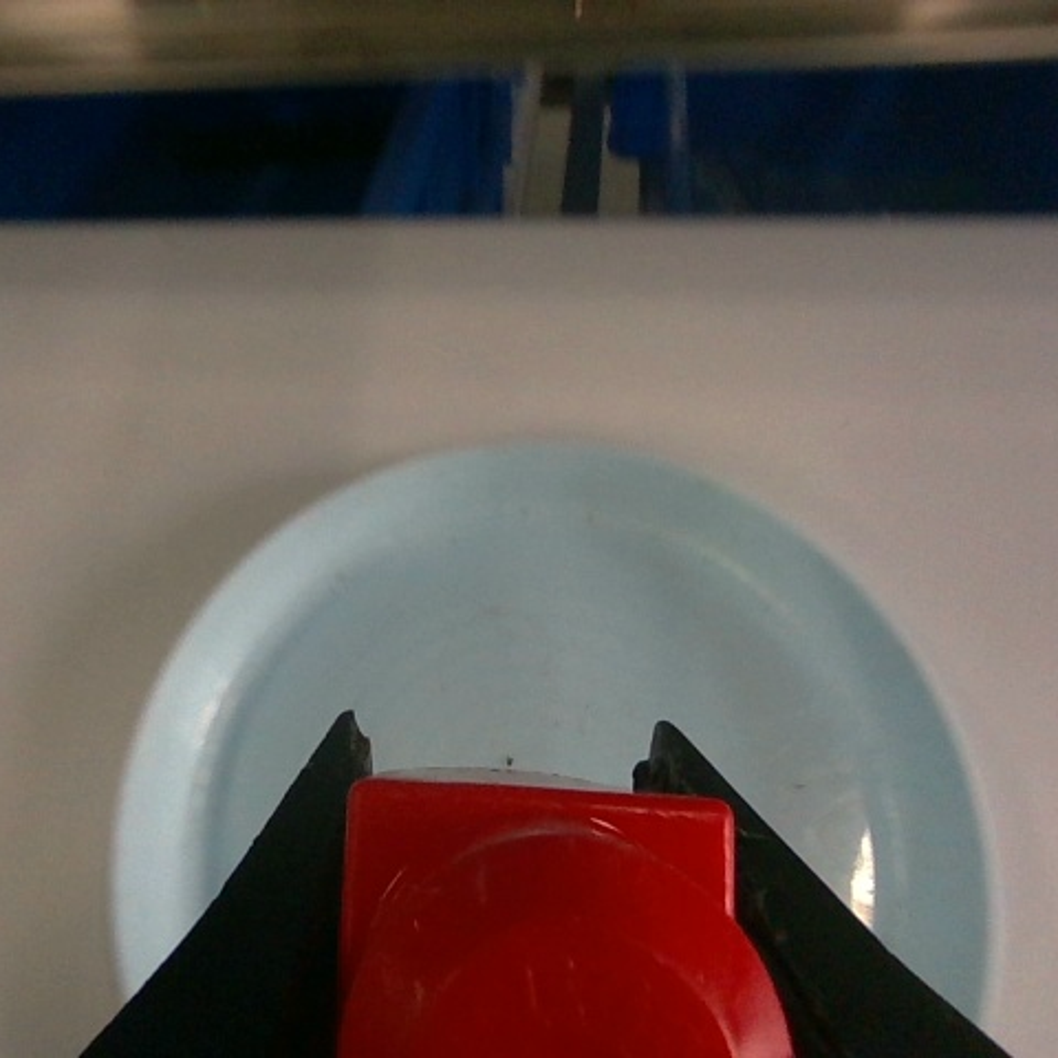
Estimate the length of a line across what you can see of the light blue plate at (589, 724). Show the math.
Real size ≈ 17.2 cm
Opposite edges: (146, 713), (948, 734)
Size in pixels = √((948 - 146)² + (734 - 713)²) = 802 px
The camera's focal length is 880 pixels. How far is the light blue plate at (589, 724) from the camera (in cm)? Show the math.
Distance from the camera = focal length × real size / size in pixels = 880 × 17.2 / 802 = 18.9 cm
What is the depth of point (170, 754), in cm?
20.0
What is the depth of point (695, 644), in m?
0.200
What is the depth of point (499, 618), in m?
0.209
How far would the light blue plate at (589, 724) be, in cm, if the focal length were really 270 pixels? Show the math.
Distance from the camera = focal length × real size / size in pixels = 270 × 17.2 / 802 = 5.8 cm
